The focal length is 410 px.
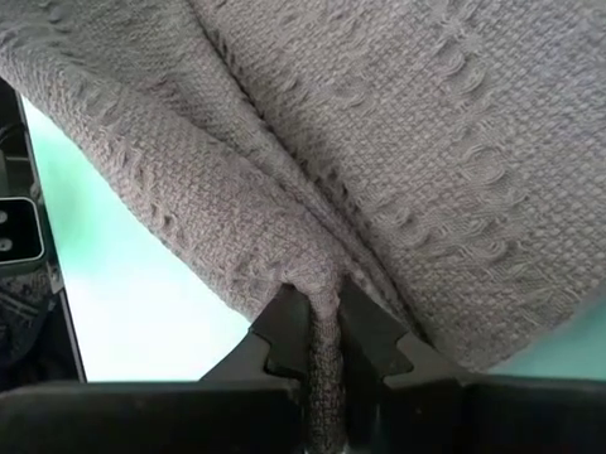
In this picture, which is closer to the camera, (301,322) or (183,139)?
(301,322)

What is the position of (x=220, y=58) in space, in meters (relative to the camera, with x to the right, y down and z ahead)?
(-0.031, -0.064, 0.152)

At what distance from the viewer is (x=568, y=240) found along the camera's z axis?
0.328 ft

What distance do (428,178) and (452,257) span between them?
0.023 metres

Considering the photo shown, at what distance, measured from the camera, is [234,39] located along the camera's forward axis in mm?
149

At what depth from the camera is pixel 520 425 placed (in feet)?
0.119

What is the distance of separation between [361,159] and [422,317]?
0.161 ft

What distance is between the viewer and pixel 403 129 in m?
0.120

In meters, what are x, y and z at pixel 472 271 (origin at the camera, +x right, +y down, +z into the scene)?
(0.044, 0.012, 0.110)

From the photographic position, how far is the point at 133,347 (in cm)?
21.1

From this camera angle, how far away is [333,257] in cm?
10.4

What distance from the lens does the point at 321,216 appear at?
12.3 centimetres

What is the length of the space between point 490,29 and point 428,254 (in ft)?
0.195

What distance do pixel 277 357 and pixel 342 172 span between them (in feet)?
0.249

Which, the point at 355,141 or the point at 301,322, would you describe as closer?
the point at 301,322

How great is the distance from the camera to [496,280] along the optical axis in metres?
0.108

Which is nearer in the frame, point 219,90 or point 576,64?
point 576,64
